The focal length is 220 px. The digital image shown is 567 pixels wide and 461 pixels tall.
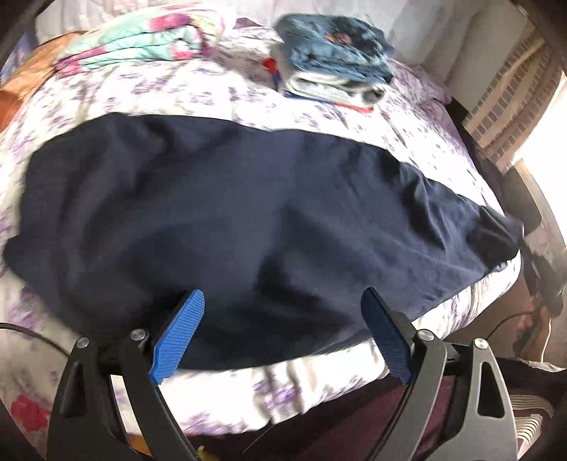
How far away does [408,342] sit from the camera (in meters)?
0.066

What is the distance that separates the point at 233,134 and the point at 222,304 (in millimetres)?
134

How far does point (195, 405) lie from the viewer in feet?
0.327

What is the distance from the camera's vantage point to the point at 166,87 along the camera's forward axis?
23.4 cm

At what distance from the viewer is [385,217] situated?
0.219 meters

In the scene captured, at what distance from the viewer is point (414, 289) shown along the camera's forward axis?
0.579 feet

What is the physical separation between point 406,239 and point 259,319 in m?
0.181

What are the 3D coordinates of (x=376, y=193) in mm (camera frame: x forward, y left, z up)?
(233, -110, 46)

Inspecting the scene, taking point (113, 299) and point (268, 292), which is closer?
point (113, 299)

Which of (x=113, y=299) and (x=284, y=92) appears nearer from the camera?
(x=113, y=299)

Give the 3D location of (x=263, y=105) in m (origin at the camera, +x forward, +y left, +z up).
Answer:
(0.288, 0.027, 0.192)

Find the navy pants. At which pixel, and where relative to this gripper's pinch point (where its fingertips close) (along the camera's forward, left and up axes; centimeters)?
(248, 220), offset (2.6, 2.4, 4.4)

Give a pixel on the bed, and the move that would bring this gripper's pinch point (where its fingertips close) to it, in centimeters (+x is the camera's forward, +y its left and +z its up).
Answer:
[177,95], offset (9.8, 14.1, 22.1)

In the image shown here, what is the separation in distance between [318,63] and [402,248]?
0.321 metres

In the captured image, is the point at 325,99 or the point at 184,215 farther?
the point at 325,99

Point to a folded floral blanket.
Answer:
(141, 39)

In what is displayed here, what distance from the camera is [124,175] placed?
0.117 metres

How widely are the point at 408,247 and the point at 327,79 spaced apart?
324 millimetres

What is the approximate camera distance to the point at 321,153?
8.43 inches

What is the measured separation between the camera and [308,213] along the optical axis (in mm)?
184
